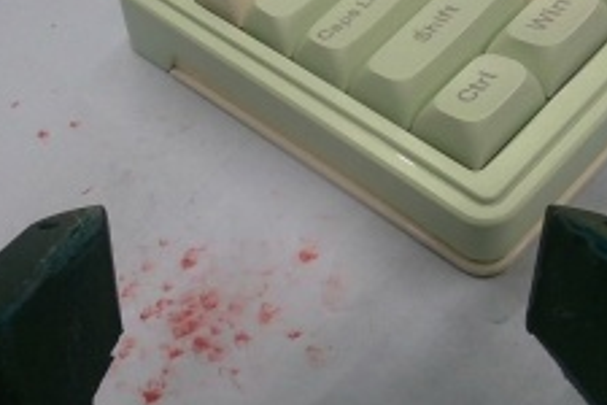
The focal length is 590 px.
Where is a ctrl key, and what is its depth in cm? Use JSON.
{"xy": [489, 98], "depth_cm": 11.6}
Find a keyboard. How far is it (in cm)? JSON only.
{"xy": [451, 76], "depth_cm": 12.5}
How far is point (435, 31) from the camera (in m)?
0.127
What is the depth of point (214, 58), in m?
0.154
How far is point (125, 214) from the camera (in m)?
0.169
